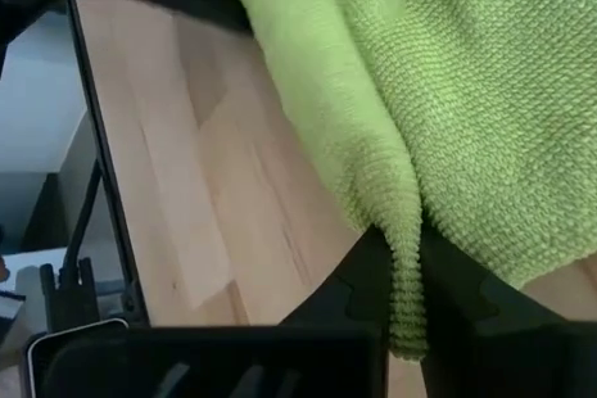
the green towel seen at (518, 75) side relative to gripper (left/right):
right
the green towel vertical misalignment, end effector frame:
1.7 inches up
